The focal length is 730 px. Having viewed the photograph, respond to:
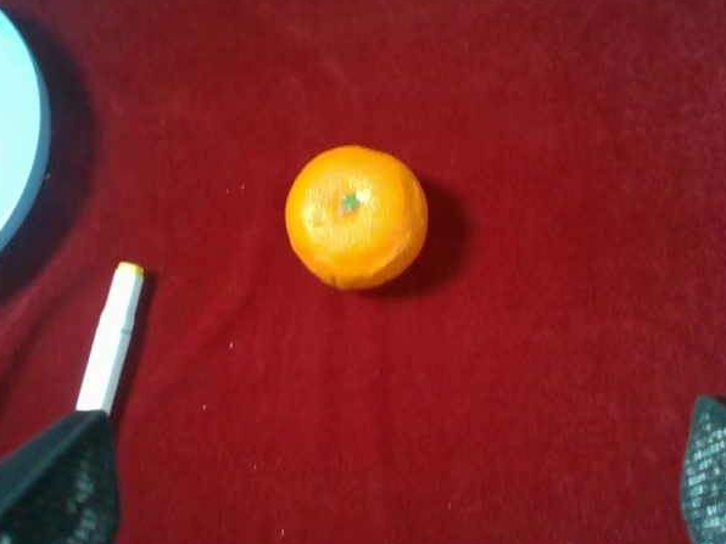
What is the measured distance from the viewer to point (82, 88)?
1.492ft

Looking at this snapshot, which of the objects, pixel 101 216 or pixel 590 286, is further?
pixel 101 216

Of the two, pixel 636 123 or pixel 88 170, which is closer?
pixel 636 123

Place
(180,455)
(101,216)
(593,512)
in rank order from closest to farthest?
(593,512)
(180,455)
(101,216)

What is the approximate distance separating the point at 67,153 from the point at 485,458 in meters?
0.30

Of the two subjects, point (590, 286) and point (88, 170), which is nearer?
point (590, 286)

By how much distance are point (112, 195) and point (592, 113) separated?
28.1cm

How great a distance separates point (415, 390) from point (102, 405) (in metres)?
0.17

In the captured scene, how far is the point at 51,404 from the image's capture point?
1.366 feet

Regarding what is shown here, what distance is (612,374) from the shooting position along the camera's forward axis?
0.38 metres

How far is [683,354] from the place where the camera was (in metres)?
0.38

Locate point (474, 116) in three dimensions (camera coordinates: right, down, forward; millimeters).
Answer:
(64, -89, 421)

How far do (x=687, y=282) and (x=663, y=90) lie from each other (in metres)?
0.11

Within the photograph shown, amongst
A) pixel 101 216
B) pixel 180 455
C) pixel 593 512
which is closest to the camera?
pixel 593 512

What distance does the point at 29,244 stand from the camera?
1.437ft

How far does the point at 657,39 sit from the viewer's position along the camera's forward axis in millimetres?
417

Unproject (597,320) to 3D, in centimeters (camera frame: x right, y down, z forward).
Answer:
(12.4, 2.6, 38.9)

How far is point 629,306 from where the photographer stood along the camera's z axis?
15.31 inches

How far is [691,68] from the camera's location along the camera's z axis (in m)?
0.41

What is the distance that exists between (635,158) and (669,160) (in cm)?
1.8

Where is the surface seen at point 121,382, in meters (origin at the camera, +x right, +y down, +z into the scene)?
(-0.135, 0.062, 0.415)

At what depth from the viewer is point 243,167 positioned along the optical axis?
43.2cm

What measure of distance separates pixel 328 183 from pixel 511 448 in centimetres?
16.6
